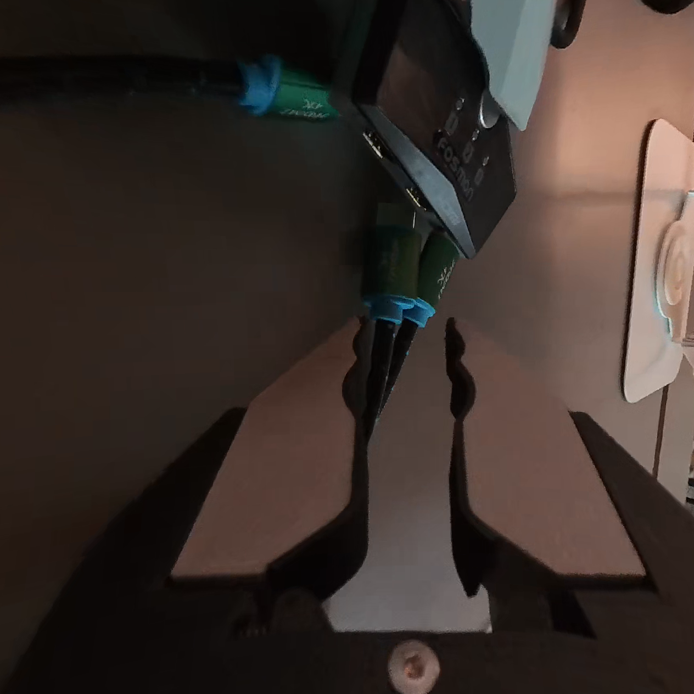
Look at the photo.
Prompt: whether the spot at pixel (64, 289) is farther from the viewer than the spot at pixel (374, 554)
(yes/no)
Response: No.

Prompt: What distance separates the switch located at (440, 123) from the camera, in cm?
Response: 12.7 centimetres.

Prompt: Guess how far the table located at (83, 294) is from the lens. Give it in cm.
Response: 11.4 centimetres.

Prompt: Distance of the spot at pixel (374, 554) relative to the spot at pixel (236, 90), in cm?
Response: 16.7 centimetres.

